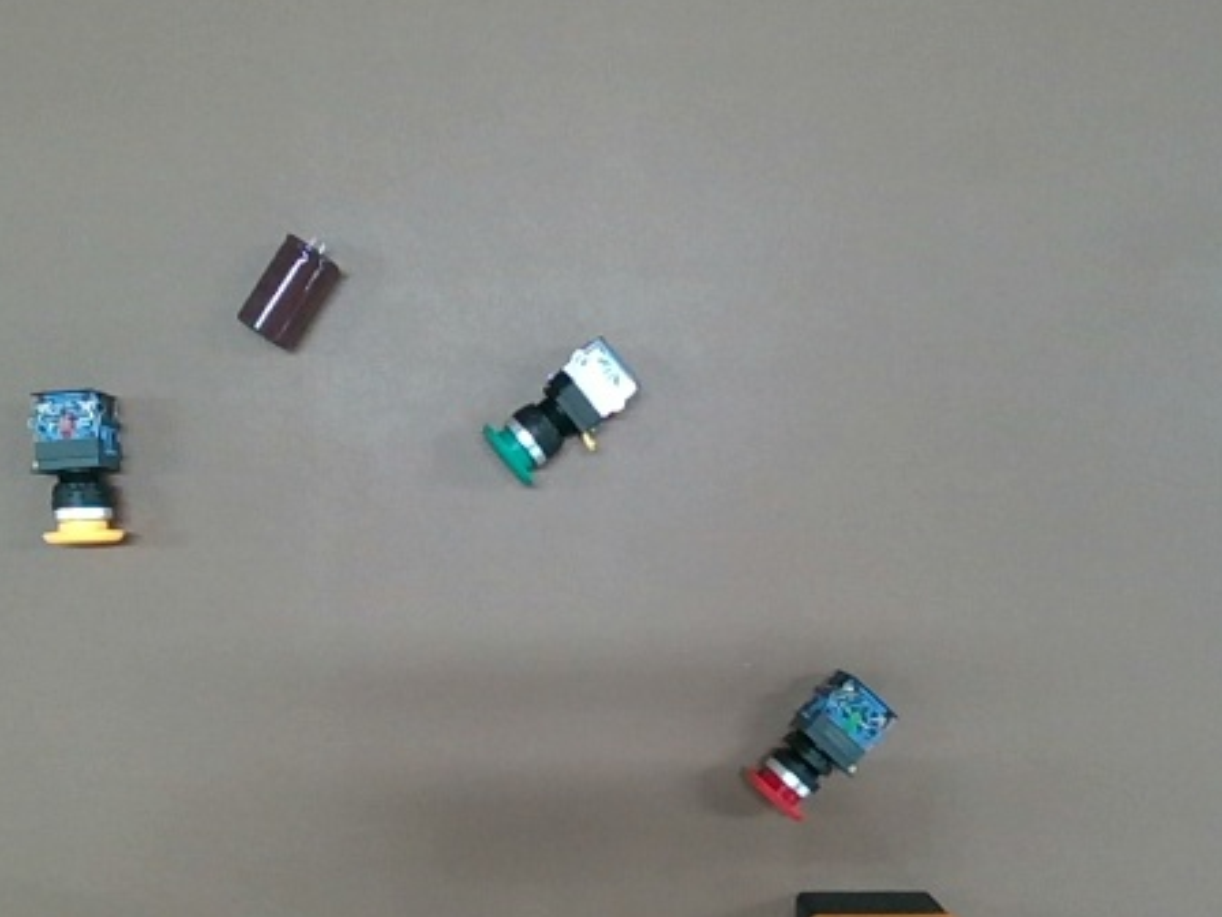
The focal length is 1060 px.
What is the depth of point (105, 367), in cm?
55.9
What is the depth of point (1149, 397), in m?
0.557
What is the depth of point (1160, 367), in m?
0.556
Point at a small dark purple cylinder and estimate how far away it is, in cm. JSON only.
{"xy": [304, 274], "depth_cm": 53.1}
